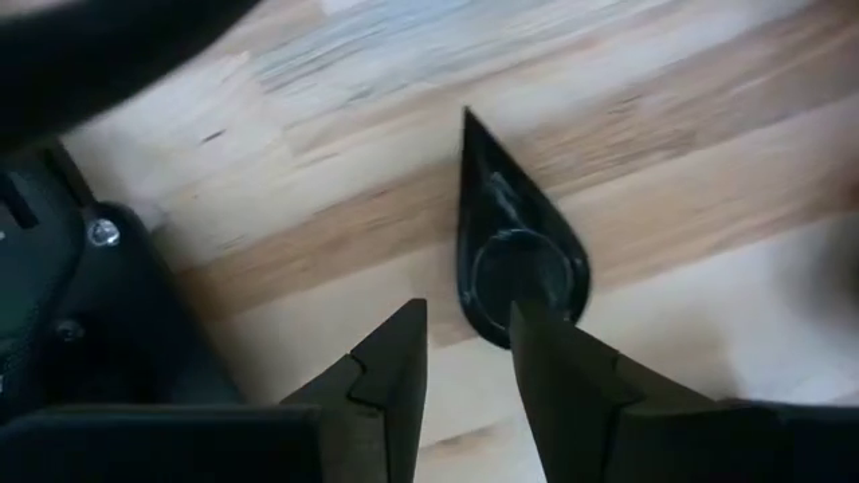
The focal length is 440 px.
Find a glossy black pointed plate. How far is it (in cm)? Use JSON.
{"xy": [520, 252], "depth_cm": 15.3}
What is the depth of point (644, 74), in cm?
14.9
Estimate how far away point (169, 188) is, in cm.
15.2
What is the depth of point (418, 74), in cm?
14.5
